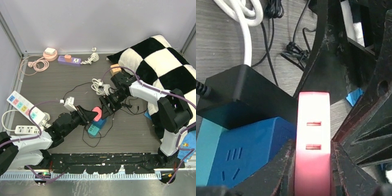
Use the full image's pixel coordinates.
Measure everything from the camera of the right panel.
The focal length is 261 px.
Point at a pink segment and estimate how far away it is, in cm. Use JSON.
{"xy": [313, 133], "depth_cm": 12.3}
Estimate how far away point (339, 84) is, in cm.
24.3
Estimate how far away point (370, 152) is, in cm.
18.5
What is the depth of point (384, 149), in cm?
18.8
